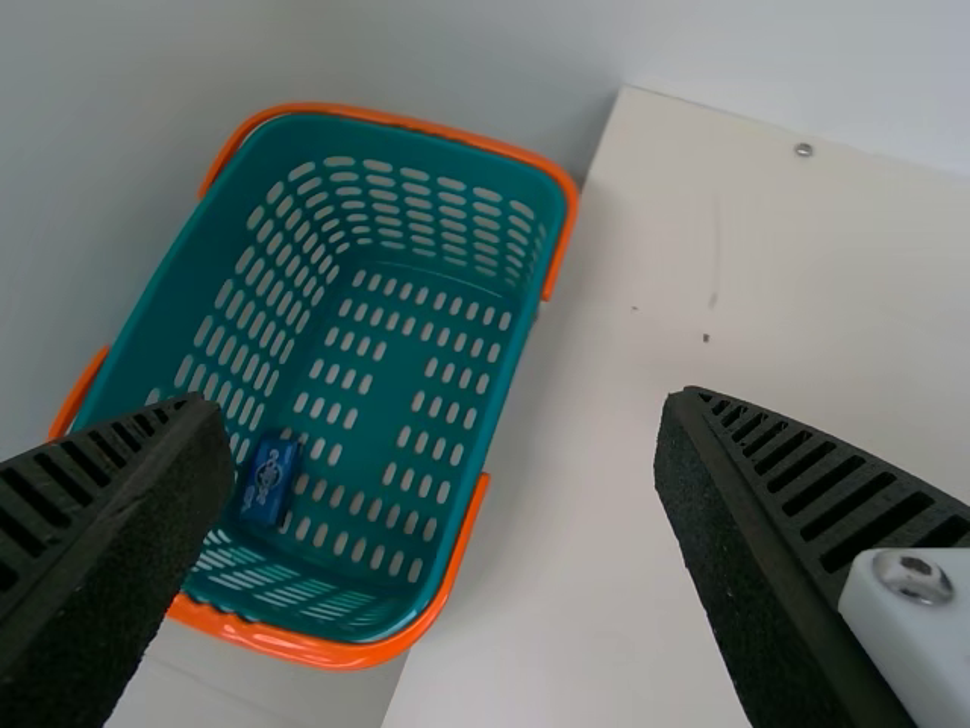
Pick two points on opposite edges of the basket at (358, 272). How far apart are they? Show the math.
Physical size: about 39.1 cm
Edge pixels: (210, 632), (383, 114)
Apparent size = sqrt((383 - 210)^2 + (632 - 114)^2) = 546 px
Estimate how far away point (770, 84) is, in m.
0.489
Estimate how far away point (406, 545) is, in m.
0.533
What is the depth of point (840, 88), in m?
0.472
